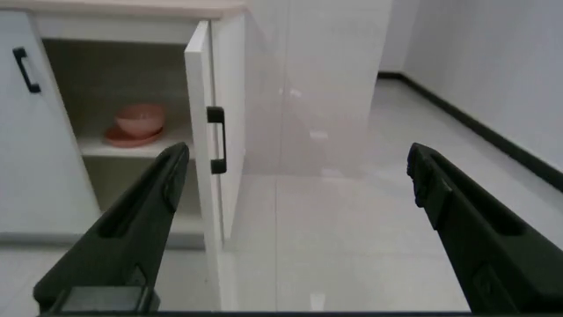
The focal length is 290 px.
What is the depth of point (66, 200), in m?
0.852
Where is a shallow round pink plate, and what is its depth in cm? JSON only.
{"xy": [118, 137], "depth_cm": 82.9}
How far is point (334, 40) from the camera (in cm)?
119.5
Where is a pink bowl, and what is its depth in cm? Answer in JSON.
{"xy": [139, 119], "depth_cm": 88.3}
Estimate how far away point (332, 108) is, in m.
1.348
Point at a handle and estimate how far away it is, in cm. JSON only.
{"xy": [20, 54], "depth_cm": 62.9}
